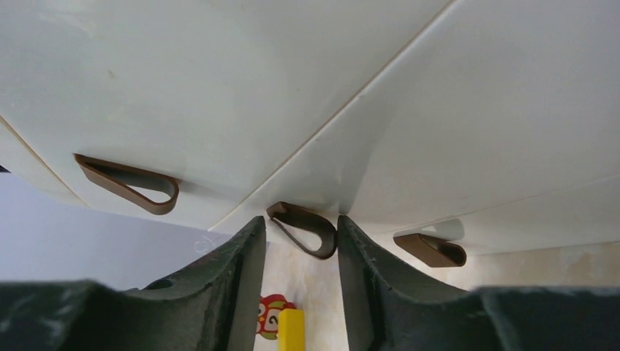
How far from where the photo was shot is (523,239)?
0.491 ft

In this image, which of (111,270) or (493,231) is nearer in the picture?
(493,231)

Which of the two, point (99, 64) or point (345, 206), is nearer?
point (99, 64)

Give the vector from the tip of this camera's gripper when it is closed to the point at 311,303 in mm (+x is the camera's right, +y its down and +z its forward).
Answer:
(5, 133, 236)

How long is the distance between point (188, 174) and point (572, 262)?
0.180 metres

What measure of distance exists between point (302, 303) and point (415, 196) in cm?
33.7

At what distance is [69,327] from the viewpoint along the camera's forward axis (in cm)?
3.1

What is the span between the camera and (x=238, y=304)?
8.2cm

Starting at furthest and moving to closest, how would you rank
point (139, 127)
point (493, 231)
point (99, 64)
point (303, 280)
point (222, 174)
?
point (303, 280), point (493, 231), point (222, 174), point (139, 127), point (99, 64)

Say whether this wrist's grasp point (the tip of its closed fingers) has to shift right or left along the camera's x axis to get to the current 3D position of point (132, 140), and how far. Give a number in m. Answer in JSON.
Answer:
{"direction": "left", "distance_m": 0.049}

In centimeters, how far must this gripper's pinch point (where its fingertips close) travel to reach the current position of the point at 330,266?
23.3

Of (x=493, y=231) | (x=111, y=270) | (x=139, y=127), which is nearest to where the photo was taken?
(x=139, y=127)

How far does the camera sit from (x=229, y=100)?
2.84 inches

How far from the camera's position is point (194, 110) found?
76mm

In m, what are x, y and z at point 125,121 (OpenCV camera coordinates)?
(-0.050, -0.015, 0.084)

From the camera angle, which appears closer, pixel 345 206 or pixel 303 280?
pixel 345 206

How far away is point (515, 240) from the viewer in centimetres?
15.3

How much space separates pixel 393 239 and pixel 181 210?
0.387 feet

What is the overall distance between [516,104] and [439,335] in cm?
4.7

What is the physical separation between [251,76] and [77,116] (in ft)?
0.179

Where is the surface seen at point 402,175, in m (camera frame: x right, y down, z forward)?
(0.028, -0.001, 0.098)

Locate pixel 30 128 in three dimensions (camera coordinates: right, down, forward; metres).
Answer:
(-0.084, -0.015, 0.094)

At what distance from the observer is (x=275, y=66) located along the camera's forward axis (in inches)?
2.41

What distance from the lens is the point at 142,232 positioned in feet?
1.898

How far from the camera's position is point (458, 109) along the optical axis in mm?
66

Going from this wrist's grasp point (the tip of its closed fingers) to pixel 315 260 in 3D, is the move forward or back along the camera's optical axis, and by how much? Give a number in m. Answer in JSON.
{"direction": "forward", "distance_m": 0.254}

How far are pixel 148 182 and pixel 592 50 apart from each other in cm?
13.0
